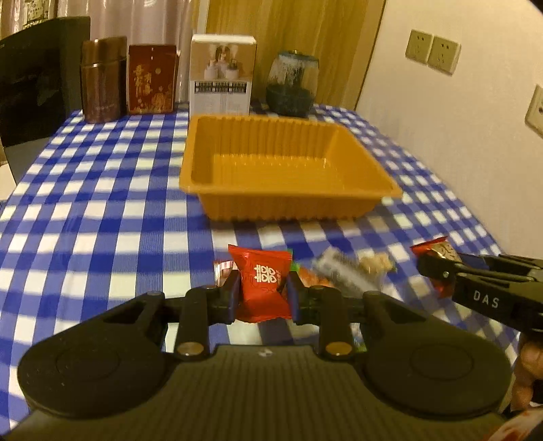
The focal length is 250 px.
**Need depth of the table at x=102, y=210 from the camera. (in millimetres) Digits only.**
273

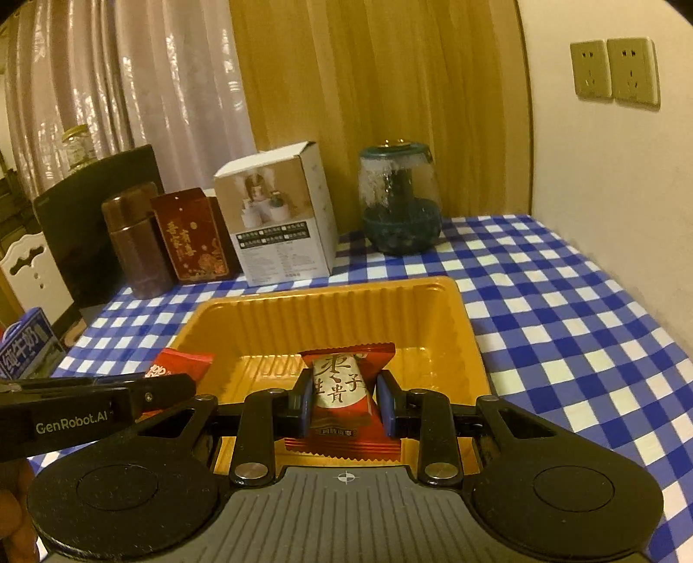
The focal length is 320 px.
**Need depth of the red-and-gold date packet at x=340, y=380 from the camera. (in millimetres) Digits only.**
128

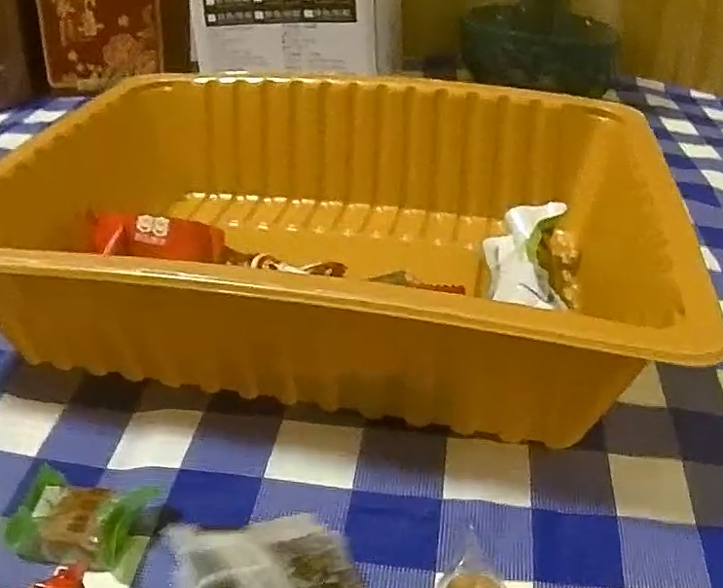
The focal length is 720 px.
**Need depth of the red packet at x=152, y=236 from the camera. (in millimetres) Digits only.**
292

